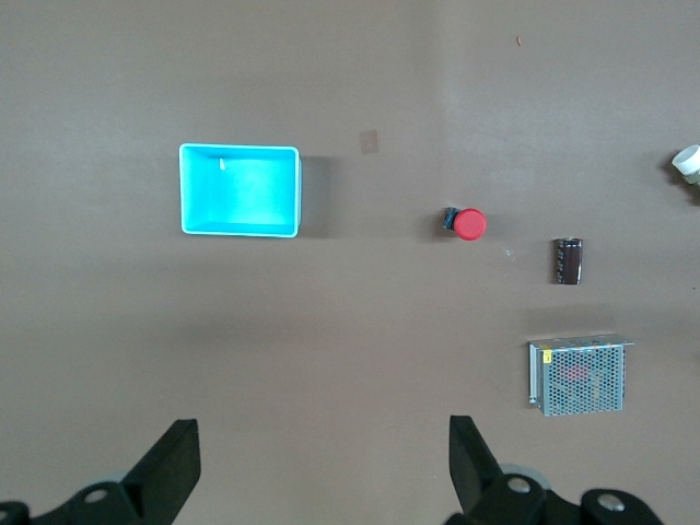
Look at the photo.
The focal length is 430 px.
To get the tool pointing straight at the red button at column 470, row 221, which way do I go and by how much in cm? Leave out the unit. Count right and up as positive.
[15.0, 8.7]

Would the red button at column 470, row 221 remain out ahead of the end effector after it moves 49 cm forward? Write 1 for yes and 0 for no.
0

